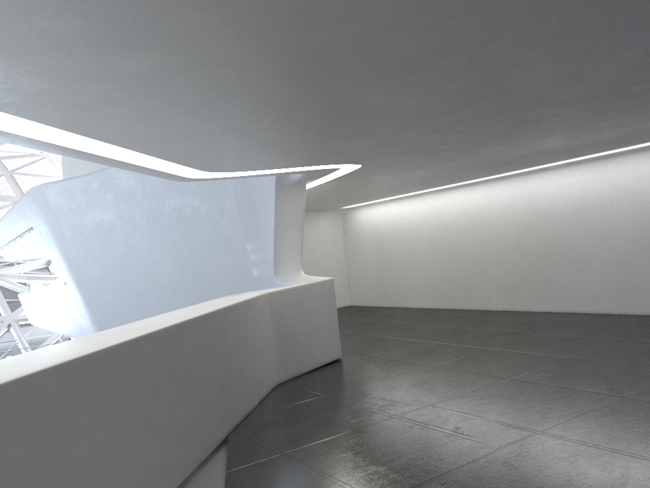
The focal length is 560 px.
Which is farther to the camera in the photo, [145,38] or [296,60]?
[296,60]

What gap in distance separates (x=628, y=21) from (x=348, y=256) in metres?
18.0

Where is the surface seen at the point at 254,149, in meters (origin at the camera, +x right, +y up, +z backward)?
(-0.97, 1.30, -7.79)

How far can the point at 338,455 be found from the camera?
6.32m

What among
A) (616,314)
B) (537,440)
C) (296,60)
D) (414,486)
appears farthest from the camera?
(616,314)

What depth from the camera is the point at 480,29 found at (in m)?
4.42

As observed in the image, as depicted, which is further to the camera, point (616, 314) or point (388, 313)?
point (388, 313)

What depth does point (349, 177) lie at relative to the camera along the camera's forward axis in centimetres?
1263

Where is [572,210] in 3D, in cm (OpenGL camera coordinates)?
(638, 88, -1453)

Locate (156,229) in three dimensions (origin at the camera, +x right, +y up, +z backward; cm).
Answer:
(-526, 45, -1755)

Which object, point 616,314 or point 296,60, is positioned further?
point 616,314

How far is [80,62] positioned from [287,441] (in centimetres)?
496

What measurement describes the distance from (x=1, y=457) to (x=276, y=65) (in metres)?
3.41

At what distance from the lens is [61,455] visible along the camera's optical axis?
4186 millimetres

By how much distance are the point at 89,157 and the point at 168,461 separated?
3.68 meters

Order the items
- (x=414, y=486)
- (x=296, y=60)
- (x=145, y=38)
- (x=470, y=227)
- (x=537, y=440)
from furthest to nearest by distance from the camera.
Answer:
(x=470, y=227)
(x=537, y=440)
(x=414, y=486)
(x=296, y=60)
(x=145, y=38)

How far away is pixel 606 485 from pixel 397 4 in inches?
172

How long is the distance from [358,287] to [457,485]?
16.8 meters

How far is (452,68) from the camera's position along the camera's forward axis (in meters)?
5.38

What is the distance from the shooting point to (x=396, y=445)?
254 inches

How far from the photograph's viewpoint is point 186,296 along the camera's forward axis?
1705 centimetres

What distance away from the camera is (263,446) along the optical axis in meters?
6.91

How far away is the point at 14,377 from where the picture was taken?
12.6ft
